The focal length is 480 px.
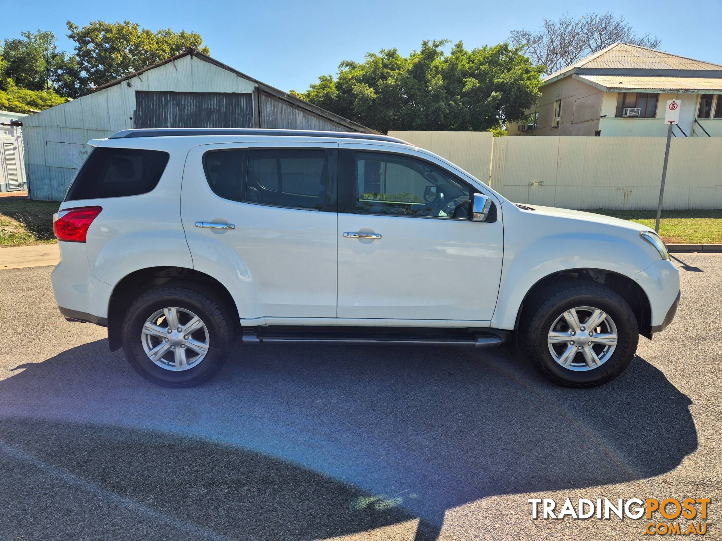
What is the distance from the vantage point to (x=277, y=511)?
249 cm

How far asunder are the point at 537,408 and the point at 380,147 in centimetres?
235

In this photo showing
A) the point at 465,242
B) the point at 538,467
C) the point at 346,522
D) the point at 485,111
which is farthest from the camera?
the point at 485,111

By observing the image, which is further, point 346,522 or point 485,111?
point 485,111

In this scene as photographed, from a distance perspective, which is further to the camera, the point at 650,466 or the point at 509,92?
the point at 509,92

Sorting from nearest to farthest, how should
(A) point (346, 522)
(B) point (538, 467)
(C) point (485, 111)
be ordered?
(A) point (346, 522) → (B) point (538, 467) → (C) point (485, 111)

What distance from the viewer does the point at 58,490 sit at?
262 cm

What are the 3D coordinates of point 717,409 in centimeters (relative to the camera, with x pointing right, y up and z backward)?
(266, -104, -358)

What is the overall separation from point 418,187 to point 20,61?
47675mm

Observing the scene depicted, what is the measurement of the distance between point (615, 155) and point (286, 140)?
1586 cm

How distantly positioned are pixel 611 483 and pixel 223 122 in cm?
1525

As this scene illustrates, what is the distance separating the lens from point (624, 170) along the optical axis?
16.5m

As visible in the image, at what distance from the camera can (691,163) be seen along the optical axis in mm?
16641

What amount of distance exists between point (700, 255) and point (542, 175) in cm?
709

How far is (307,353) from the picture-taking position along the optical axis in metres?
4.68

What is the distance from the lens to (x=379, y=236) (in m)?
3.70

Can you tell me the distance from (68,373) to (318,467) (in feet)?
8.67

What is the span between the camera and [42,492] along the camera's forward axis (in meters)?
2.61

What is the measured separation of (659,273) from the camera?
12.5ft

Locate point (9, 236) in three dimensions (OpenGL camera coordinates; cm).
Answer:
(-799, 78, -1091)

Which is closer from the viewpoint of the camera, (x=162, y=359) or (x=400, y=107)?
(x=162, y=359)

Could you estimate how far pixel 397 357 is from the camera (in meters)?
4.62

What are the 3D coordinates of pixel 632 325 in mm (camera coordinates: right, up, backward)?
(2137, -432, -3773)
